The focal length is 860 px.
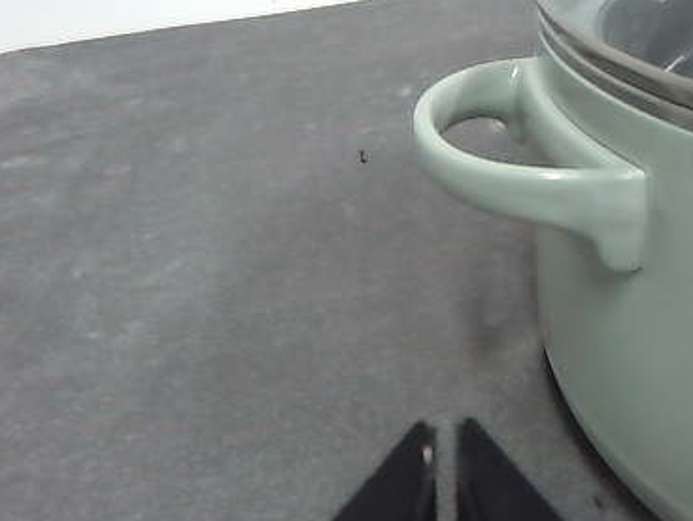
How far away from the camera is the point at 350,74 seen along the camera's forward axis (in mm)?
589

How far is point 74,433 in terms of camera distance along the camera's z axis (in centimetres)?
33.2

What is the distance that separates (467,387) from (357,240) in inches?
4.68

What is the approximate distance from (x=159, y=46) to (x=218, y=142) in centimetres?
21.9

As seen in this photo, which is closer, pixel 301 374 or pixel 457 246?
pixel 301 374

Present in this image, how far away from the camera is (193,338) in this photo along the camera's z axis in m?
0.366

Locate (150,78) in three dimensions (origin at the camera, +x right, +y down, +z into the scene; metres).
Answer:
(-0.142, -0.134, 0.649)

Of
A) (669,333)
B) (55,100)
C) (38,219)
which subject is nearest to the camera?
(669,333)

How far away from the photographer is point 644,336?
0.191m

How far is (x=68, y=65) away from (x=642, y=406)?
0.609 metres

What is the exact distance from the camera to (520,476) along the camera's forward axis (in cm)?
10.6

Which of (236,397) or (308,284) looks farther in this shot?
(308,284)

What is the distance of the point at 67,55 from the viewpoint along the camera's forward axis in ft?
2.383

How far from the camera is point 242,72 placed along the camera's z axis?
62.8 centimetres

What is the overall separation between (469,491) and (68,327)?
0.315m

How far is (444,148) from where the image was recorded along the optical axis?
0.190 metres

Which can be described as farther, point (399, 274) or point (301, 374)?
point (399, 274)

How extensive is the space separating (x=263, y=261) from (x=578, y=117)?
23.4 centimetres

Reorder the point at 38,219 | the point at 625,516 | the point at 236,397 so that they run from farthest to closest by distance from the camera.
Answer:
the point at 38,219
the point at 236,397
the point at 625,516

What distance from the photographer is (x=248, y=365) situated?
0.345 metres

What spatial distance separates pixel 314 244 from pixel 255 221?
43mm

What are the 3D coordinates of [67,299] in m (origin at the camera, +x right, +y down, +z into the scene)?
(-0.124, 0.017, 0.408)

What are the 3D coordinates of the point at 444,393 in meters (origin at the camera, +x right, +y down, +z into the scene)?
(0.035, 0.048, 0.309)
